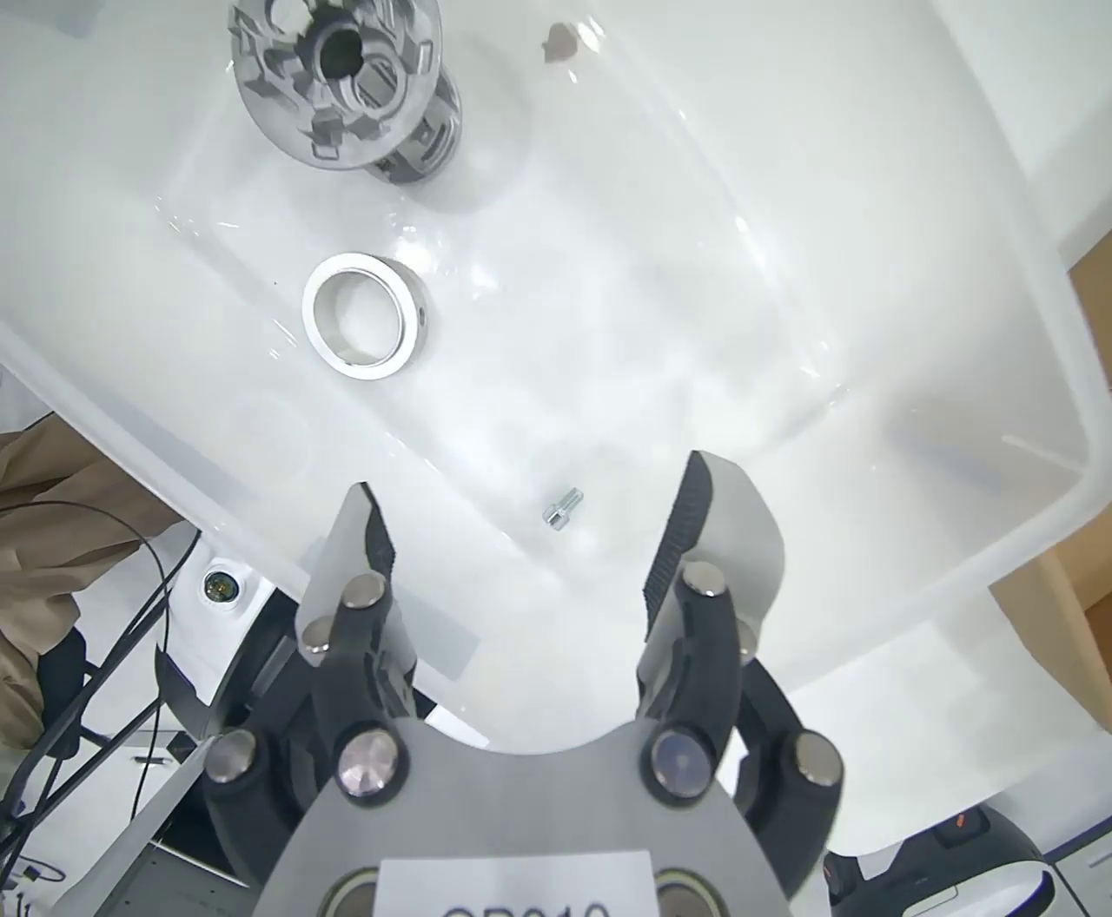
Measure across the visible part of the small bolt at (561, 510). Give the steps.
True span ≈ 2.4 cm
Edge pixels: (548, 524), (581, 491)
Span in the image = √((581 − 548)² + (524 − 491)²) = 47 px
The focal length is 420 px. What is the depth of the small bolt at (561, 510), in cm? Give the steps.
Distance = focal length × true span ÷ span in the image = 420 × 2.4 ÷ 47 = 21.4 cm
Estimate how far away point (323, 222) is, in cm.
17.0
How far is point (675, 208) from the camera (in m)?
0.157
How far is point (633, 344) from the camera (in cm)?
17.9
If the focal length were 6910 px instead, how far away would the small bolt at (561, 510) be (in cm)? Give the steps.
Distance = focal length × true span ÷ span in the image = 6910 × 2.4 ÷ 47 = 352.9 cm
